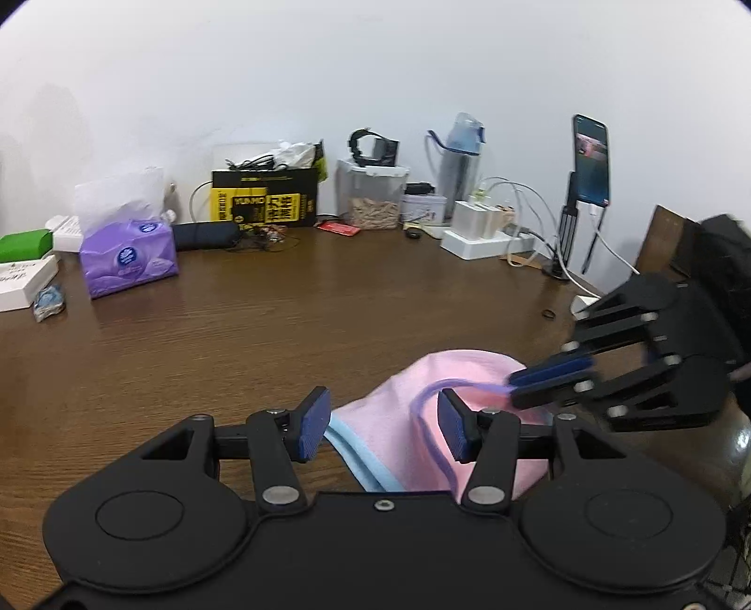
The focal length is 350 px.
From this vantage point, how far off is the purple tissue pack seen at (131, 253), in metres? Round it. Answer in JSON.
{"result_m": 0.36}
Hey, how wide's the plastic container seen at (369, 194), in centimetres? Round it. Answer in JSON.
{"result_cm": 13}
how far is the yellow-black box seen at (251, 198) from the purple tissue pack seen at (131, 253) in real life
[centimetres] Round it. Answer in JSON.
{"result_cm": 25}
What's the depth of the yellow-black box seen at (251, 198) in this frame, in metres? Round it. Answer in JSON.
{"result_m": 0.56}
